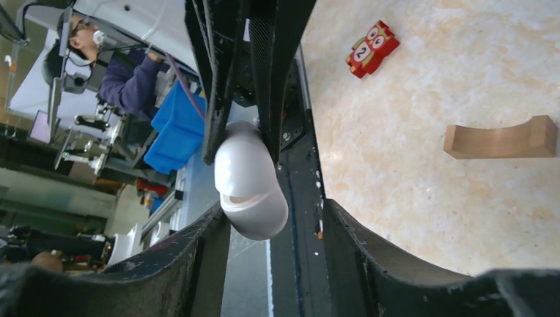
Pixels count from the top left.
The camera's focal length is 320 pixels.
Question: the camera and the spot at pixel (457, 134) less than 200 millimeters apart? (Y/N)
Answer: N

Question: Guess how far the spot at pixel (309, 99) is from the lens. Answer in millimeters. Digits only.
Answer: 542

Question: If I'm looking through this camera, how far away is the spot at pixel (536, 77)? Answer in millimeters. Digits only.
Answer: 260

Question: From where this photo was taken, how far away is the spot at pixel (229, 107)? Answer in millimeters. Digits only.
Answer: 124

